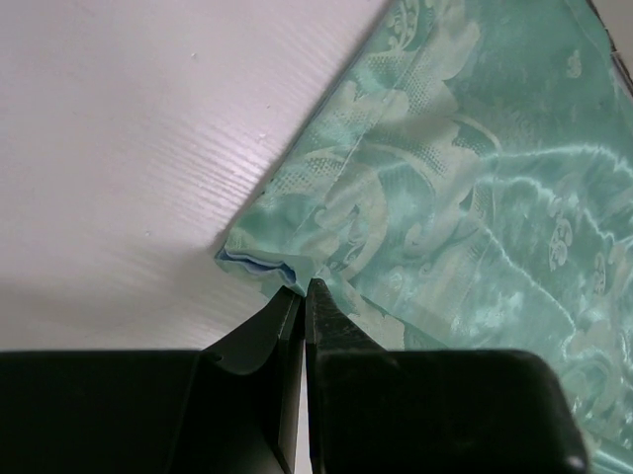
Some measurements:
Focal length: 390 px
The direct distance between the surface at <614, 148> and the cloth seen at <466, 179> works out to twenty centimetres.
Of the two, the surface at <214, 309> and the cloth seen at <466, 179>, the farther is the cloth seen at <466, 179>.
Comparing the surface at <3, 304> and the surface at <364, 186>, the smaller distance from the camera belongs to the surface at <3, 304>.
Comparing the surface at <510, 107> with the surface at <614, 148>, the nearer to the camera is the surface at <510, 107>.
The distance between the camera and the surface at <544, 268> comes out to thirty-one centimetres.
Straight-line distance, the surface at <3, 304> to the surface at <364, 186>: sixteen centimetres.
